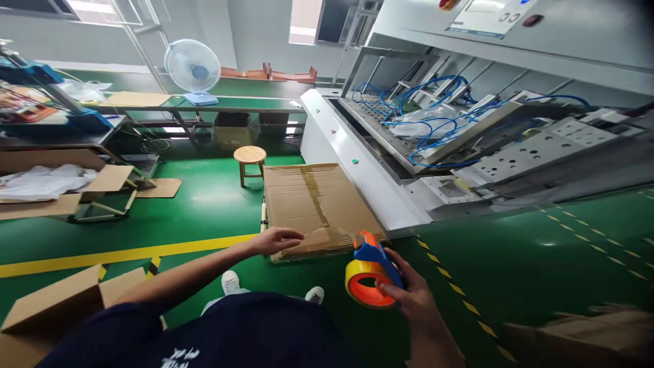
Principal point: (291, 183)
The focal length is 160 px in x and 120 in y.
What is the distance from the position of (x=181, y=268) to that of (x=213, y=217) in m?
1.584

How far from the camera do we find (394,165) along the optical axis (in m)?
1.143

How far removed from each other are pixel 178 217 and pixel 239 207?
0.671 m

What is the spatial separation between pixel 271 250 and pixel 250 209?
1.478 m

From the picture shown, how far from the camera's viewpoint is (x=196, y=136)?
7.269 feet

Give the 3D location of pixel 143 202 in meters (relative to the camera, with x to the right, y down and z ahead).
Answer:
(-1.560, 0.273, 1.696)

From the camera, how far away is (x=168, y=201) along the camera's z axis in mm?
1752

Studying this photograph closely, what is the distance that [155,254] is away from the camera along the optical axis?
124.0cm

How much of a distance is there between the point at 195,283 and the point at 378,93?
6.142 feet

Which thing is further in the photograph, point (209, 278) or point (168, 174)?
point (168, 174)

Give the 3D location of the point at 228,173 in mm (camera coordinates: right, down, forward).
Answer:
(-769, -155, 1999)

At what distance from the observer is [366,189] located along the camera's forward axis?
780 millimetres

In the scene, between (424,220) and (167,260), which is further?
(167,260)

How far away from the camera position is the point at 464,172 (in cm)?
54.6

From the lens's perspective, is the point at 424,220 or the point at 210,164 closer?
the point at 424,220

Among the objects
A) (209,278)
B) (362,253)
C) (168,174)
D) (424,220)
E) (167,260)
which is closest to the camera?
(362,253)

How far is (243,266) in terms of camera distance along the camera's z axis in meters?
1.411

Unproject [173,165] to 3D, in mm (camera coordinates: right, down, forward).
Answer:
(-1467, -291, 2006)

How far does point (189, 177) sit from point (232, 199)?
680 millimetres

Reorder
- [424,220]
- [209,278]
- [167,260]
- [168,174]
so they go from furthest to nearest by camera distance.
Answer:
1. [168,174]
2. [167,260]
3. [424,220]
4. [209,278]

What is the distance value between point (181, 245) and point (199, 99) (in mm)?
1662

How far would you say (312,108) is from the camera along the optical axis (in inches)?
49.51

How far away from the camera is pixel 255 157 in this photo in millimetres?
1404
